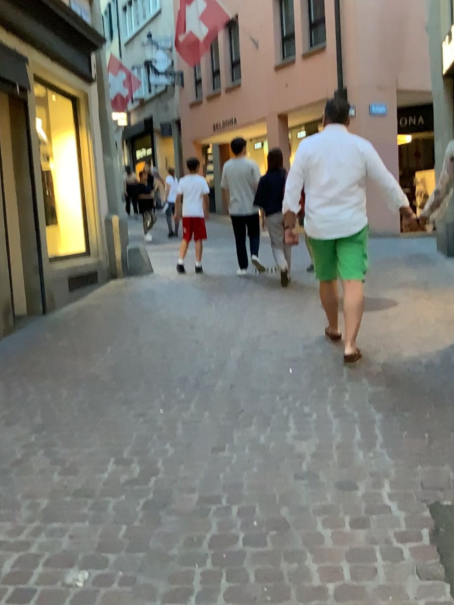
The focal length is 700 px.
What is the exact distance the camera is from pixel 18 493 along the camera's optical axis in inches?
122

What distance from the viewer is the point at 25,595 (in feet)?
7.64

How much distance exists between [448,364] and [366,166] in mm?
1403

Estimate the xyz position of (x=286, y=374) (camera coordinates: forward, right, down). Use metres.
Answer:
(4.67, 0.39, 0.48)

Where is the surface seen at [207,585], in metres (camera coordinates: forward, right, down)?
(2.31, -0.06, 0.92)

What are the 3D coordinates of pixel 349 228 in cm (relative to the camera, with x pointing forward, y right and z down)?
(472, 82, -49)

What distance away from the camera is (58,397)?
4.45m

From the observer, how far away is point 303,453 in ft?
11.0

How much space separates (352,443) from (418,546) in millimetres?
974

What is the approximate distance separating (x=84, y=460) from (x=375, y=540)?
1.53 m

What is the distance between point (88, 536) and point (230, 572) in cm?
63

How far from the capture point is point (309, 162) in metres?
4.70

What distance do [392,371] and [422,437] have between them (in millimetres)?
1127

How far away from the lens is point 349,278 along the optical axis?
16.0 feet

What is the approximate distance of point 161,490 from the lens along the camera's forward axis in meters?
3.06

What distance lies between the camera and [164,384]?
4.63 m

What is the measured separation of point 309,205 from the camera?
474 cm
